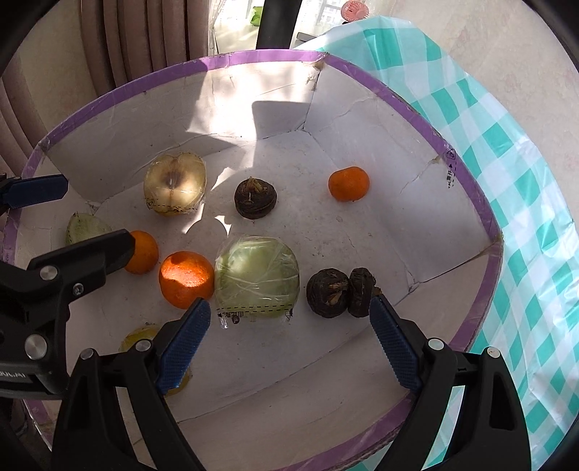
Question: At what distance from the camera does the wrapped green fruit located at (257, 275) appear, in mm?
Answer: 152 mm

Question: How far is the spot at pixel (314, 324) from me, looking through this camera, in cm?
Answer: 18.0 cm

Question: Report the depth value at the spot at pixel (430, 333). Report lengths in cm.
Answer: 10.6 cm

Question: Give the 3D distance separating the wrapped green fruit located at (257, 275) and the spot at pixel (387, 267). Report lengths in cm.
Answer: 13.6 cm

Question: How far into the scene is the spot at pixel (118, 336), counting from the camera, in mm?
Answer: 142 mm

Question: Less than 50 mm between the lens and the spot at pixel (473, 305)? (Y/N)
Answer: N

